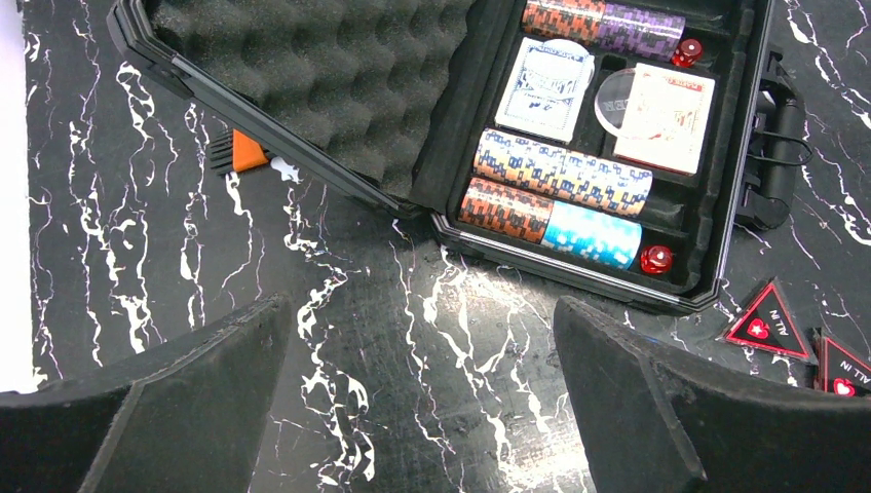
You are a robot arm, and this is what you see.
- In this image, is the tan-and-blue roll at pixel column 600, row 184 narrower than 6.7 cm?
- yep
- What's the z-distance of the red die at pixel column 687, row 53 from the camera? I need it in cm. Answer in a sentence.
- The image puts the red die at pixel column 687, row 53 at a depth of 38.5 cm.
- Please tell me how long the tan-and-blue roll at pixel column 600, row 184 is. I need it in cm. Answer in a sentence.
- The physical length of the tan-and-blue roll at pixel column 600, row 184 comes to roughly 13.4 cm.
